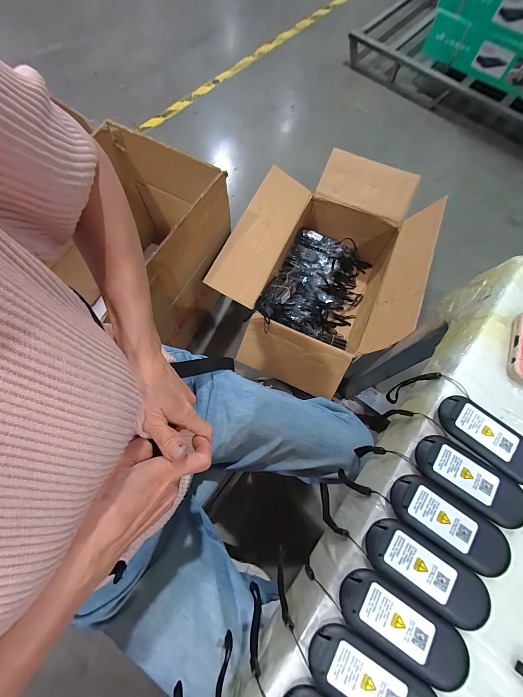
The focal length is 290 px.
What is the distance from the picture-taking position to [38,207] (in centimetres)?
19.7

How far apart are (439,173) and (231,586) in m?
1.549

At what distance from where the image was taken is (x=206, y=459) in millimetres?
291

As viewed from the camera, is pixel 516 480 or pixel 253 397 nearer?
pixel 516 480

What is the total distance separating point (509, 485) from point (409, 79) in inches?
70.41

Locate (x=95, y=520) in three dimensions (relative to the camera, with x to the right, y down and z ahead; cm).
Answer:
(-12.8, 13.4, 22.2)

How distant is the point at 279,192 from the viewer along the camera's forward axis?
0.838 metres

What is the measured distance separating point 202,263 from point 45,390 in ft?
2.206

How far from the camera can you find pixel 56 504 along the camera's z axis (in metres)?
0.179

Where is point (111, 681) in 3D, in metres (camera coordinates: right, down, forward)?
(-0.361, 0.803, 0.691)

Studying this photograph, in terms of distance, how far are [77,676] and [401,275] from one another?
1258 millimetres

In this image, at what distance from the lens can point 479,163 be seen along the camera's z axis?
1.233 m

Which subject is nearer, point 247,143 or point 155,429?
point 155,429

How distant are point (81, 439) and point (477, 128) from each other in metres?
1.818

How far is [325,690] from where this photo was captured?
195mm

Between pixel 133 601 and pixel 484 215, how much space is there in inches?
60.61

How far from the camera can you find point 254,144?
4.388 feet

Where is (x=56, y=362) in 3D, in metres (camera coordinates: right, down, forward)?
(-0.117, 0.008, 0.164)

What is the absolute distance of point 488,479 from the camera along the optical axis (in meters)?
0.239

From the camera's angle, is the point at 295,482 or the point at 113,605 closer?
the point at 113,605

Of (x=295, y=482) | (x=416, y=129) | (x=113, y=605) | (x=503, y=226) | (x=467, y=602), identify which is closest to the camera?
(x=467, y=602)

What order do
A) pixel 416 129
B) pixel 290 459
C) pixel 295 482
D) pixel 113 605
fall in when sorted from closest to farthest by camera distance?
pixel 113 605
pixel 290 459
pixel 295 482
pixel 416 129

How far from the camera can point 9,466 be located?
0.506 ft
